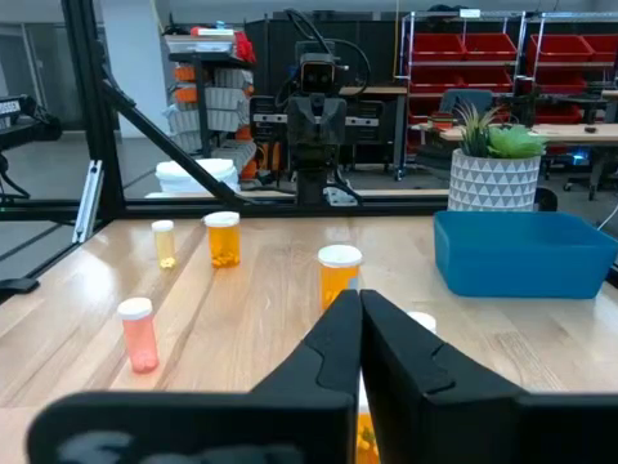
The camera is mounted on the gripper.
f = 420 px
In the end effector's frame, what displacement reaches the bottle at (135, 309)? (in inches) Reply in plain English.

The fingertips need to go 6.2 inches left, 4.8 inches down and 7.9 inches forward.

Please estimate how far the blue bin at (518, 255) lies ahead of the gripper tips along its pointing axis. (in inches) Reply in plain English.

I'd say 12.5 inches.

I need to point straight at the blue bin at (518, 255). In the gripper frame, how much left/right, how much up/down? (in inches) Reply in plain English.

To center the blue bin at (518, 255) on the tool axis, the gripper moves 8.2 inches right and 4.9 inches down.

